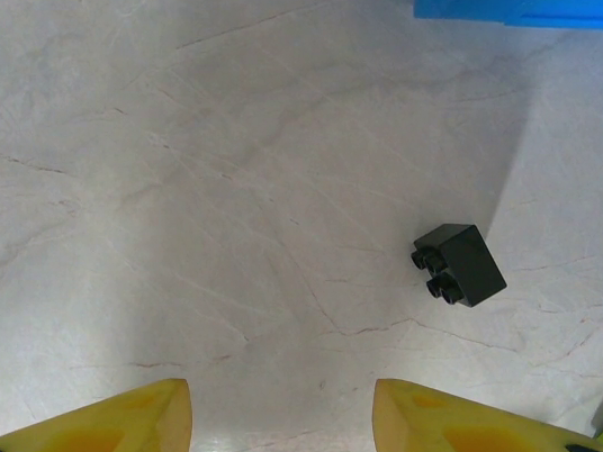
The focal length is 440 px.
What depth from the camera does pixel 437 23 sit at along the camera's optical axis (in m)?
0.223

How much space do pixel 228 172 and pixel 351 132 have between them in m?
0.063

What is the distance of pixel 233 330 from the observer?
0.704 feet

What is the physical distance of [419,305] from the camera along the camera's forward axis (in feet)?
0.736

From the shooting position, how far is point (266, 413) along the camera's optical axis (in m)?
0.217

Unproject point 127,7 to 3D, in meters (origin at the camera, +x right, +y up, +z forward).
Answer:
(-0.082, 0.104, 0.206)

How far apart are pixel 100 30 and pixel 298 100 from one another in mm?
99

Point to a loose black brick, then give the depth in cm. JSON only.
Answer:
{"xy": [460, 264], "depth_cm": 19.4}

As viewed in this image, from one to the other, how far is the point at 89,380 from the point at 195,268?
2.97 inches

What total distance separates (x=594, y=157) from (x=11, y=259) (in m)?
0.294

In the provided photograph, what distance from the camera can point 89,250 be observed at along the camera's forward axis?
206 millimetres

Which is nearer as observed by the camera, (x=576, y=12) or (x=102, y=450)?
(x=102, y=450)

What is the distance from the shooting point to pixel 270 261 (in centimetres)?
21.6

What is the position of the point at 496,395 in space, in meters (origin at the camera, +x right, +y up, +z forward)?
(0.101, -0.087, 0.230)

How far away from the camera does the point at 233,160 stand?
21.3cm

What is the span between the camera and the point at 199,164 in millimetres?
211

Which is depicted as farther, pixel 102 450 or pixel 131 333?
pixel 131 333

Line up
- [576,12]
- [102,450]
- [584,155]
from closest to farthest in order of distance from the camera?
1. [102,450]
2. [576,12]
3. [584,155]
